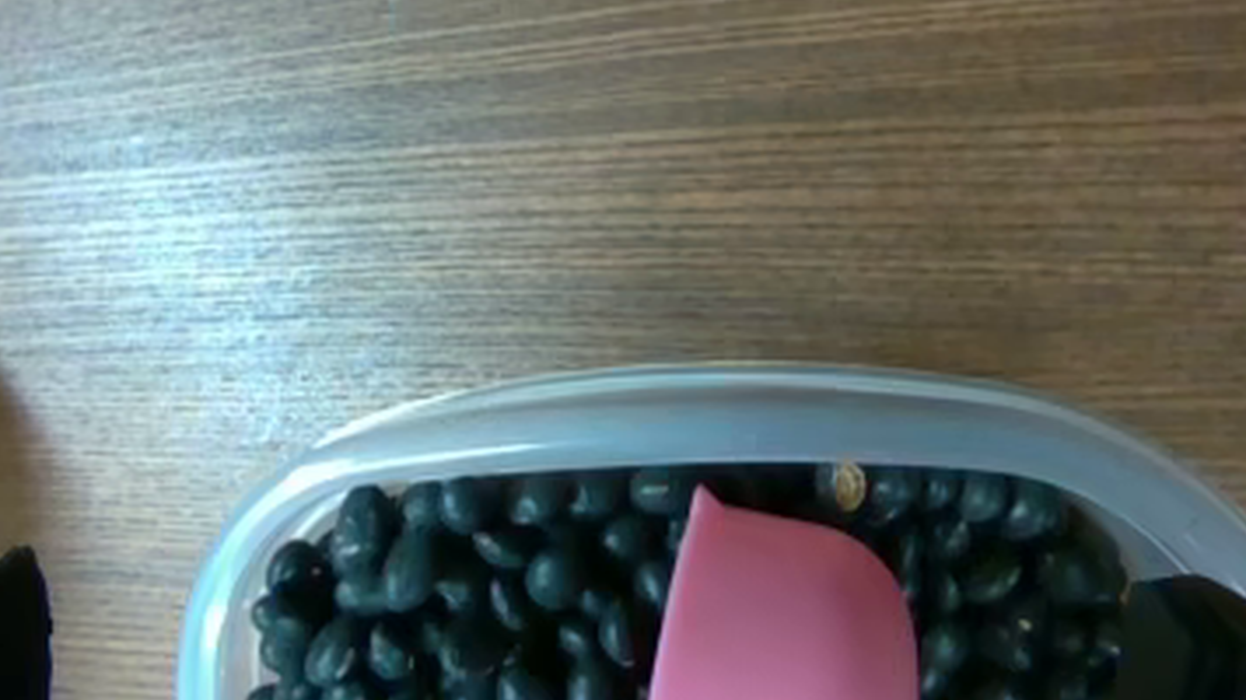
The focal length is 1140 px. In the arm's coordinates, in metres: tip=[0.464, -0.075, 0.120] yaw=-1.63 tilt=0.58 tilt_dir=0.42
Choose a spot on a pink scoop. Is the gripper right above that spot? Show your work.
Pink scoop: pixel (771, 670)
Where the gripper would land: (757, 484)
Error right in the image ≈ 0.005 m
Error up in the image ≈ -0.022 m
Image right, in the arm's axes = (cos(yaw), sin(yaw)) = (cos(-1.63), sin(-1.63)) = (-0.059, -0.998)
Image up, in the arm's axes = (-sin(yaw), cos(yaw)) = (0.998, -0.059)
Move = error right × image right + error up × image up = 0.005 × (-0.059, -0.998) + (-0.022) × (0.998, -0.059) = (-0.022, -0.004) m
Target = tip + move = (0.464, -0.075) + (-0.022, -0.004) = (0.442, -0.079) m
Distance to move = √((-0.022)² + (-0.004)²) = 0.022 m
Lined up (within 0.02 m)? 0.022 ≥ 0.02, so no
